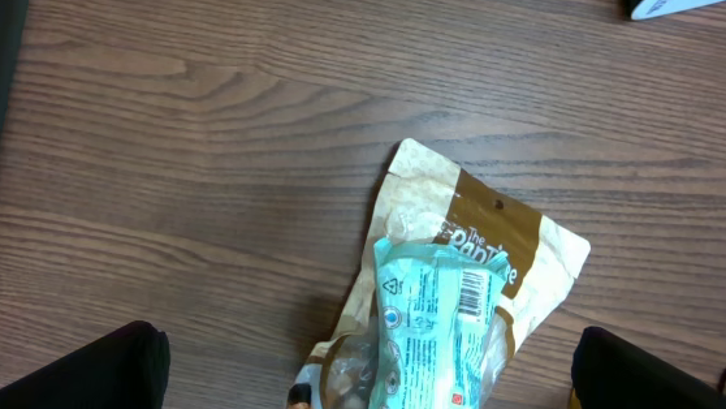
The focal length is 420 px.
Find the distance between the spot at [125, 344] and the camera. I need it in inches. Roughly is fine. Around 3 inches.
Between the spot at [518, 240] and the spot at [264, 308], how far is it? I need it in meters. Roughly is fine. Around 0.18 meters.
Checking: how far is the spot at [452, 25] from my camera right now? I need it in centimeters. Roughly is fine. Around 29 centimeters.
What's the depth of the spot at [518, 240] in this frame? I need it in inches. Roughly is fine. Around 11 inches.
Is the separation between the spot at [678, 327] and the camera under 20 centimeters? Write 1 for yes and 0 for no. 0
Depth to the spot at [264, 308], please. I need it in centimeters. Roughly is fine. Around 30 centimeters.
